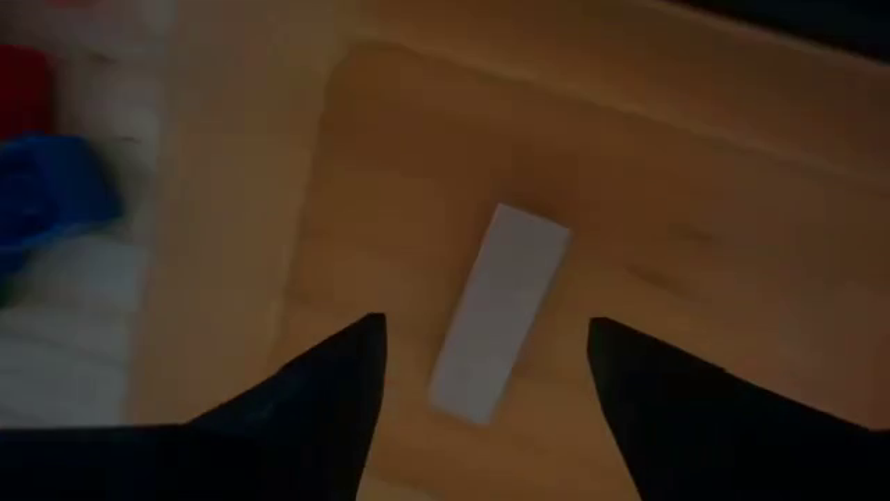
The TCP must translate sideways to align with the pale wooden block at [526, 241], by 1.4 cm right.
